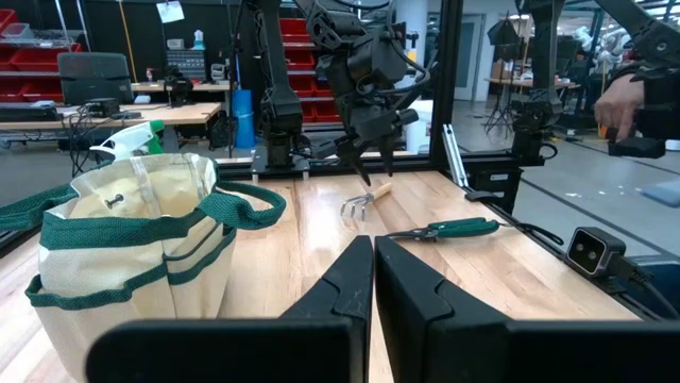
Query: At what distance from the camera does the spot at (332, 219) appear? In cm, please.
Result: 56.3 cm
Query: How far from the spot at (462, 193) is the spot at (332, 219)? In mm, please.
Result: 277 mm
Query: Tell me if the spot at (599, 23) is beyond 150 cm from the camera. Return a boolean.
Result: True
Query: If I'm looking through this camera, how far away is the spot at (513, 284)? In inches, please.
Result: 15.8 in
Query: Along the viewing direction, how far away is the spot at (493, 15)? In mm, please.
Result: 3840 mm
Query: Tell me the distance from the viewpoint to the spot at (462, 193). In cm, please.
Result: 67.0 cm
